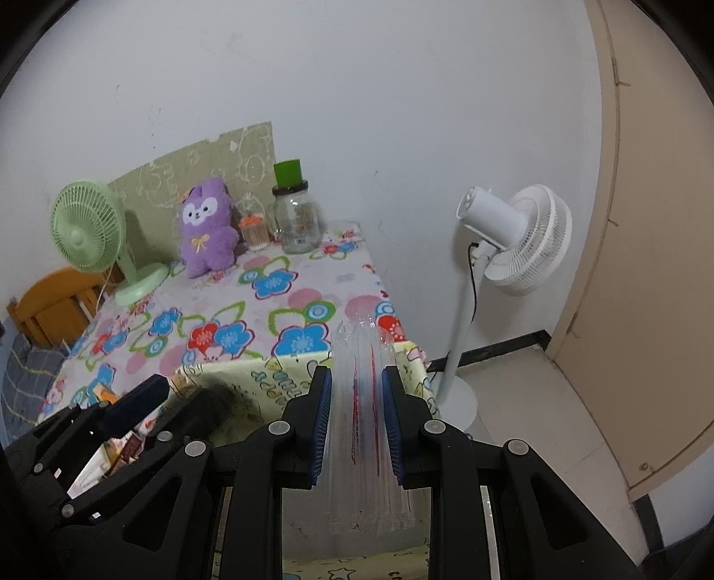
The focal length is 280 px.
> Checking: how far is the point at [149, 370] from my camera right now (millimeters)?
326
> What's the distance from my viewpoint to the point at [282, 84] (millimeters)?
446
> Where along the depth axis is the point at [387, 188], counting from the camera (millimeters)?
638
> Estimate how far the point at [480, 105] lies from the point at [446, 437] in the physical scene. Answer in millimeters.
771
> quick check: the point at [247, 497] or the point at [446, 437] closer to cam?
point at [247, 497]
